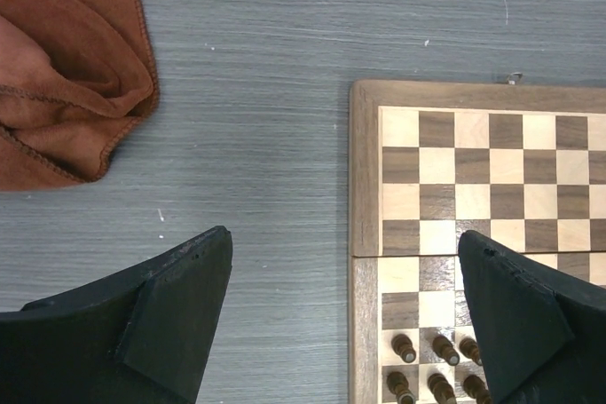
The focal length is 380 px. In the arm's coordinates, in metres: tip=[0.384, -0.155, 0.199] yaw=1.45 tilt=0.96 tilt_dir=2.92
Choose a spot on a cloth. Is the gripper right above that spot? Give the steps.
Cloth: at (55, 76)
Where the gripper would land: (318, 230)
Error right in the picture ≈ -0.171 m
Error up in the picture ≈ 0.097 m
Picture right, in the arm's axes = (cos(yaw), sin(yaw)) = (cos(1.45), sin(1.45)) = (0.121, 0.993)
Picture up, in the arm's axes = (-sin(yaw), cos(yaw)) = (-0.993, 0.121)
Move = error right × picture right + error up × picture up = -0.171 × (0.121, 0.993) + 0.097 × (-0.993, 0.121) = (-0.117, -0.158) m
Target = tip + move = (0.384, -0.155) + (-0.117, -0.158) = (0.267, -0.313) m
Length of the move = √((-0.117)² + (-0.158)²) = 0.197 m
Lined up (within 0.02 m)? 0.197 ≥ 0.02, so no
